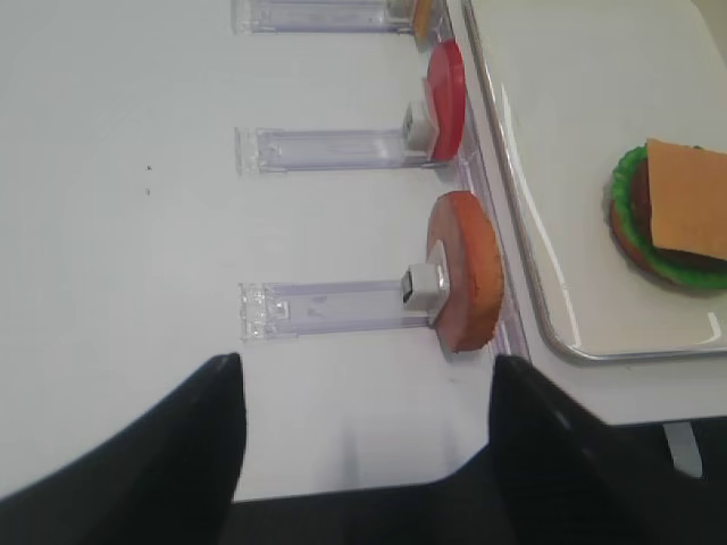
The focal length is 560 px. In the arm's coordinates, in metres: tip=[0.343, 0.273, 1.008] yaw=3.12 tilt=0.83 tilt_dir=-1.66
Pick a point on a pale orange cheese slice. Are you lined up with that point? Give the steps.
Pale orange cheese slice: at (687, 176)
Where the gripper would land if lowered vertically: (335, 468)
Offset right in the image ≈ 0.239 m
Offset up in the image ≈ 0.184 m
Image right, in the arm's axes = (cos(yaw), sin(yaw)) = (cos(3.12), sin(3.12)) = (-1.000, 0.022)
Image up, in the arm's axes = (-sin(yaw), cos(yaw)) = (-0.022, -1.000)
Move = offset right × image right + offset up × image up = 0.239 × (-1.000, 0.022) + 0.184 × (-0.022, -1.000) = (-0.243, -0.179) m
New position = tip + move = (0.343, 0.273) + (-0.243, -0.179) = (0.100, 0.094) m
Length of the move = √((-0.243)² + (-0.179)²) = 0.302 m
Lined up (within 0.02 m)? 0.302 ≥ 0.02, so no
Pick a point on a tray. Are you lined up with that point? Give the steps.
Tray: at (588, 78)
Where the gripper would land if lowered vertically: (335, 468)
Offset right in the image ≈ 0.214 m
Offset up in the image ≈ 0.313 m
Image right, in the arm's axes = (cos(yaw), sin(yaw)) = (cos(3.12), sin(3.12)) = (-1.000, 0.022)
Image up, in the arm's axes = (-sin(yaw), cos(yaw)) = (-0.022, -1.000)
Move = offset right × image right + offset up × image up = 0.214 × (-1.000, 0.022) + 0.313 × (-0.022, -1.000) = (-0.221, -0.308) m
New position = tip + move = (0.343, 0.273) + (-0.221, -0.308) = (0.122, -0.035) m
Length of the move = √((-0.221)² + (-0.308)²) = 0.379 m
Lined up (within 0.02 m)? 0.379 ≥ 0.02, so no
